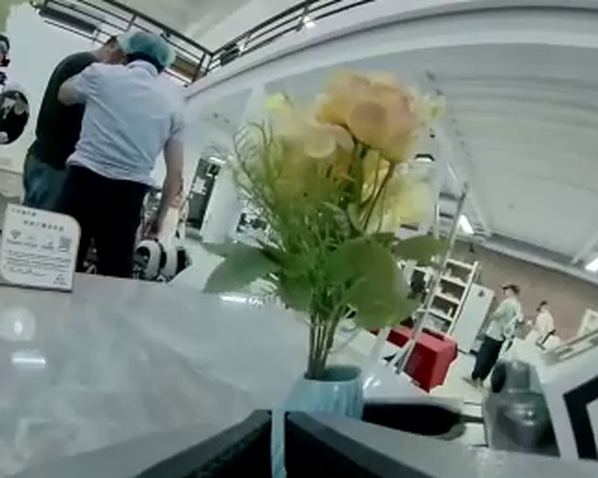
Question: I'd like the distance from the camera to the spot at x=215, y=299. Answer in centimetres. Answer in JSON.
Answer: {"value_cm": 58.8}

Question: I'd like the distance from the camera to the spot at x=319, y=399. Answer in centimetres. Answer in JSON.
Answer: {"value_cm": 13.3}

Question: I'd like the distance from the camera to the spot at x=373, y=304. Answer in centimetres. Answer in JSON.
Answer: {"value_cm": 14.9}

